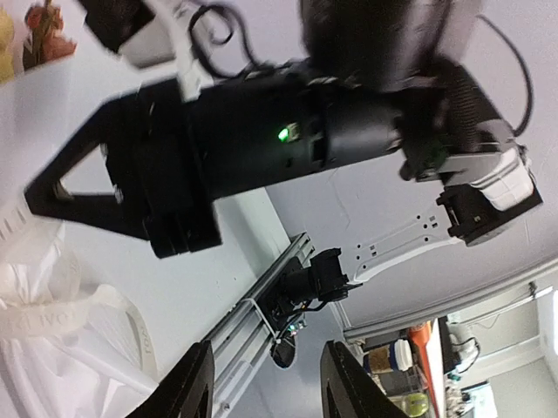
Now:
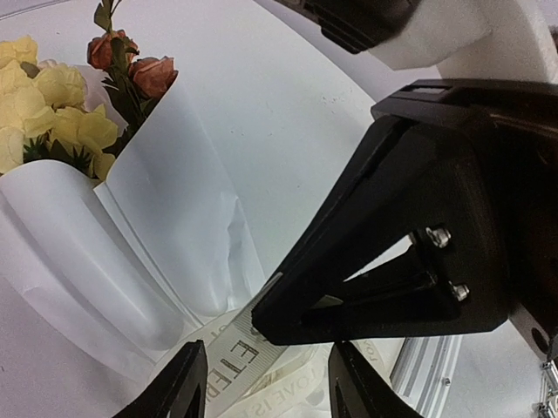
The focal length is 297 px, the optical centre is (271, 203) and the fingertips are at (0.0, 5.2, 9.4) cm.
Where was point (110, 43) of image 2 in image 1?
[43, 13]
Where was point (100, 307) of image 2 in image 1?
out of view
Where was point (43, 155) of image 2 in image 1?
out of view
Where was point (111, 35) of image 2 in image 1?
[47, 7]
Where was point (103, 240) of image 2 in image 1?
out of view
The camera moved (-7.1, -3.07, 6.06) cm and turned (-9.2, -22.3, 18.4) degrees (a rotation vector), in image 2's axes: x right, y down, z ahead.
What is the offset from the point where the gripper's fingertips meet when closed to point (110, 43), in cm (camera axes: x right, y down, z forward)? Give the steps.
Same point in image 1: (43, 13)
Lens distortion: too large to triangulate
Depth ≈ 19.7 cm
Right of the camera ≈ -13.4 cm
Down from the camera ≈ -13.2 cm
From the fingertips = (right, down, depth) − fingertips = (-13.4, -13.2, 19.7) − (0.0, 5.2, 9.4) = (-13.4, -18.4, 10.3) cm
Is that point where the fingertips would close? no
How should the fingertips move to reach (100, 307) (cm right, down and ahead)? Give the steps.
Same point in image 1: out of view, so can't triangulate
Depth ≈ 13.4 cm
Right of the camera ≈ -9.1 cm
Down from the camera ≈ 5.6 cm
From the fingertips = (right, down, depth) − fingertips = (-9.1, 5.6, 13.4) − (0.0, 5.2, 9.4) = (-9.1, 0.4, 4.0) cm
Is that point where the fingertips would close? no
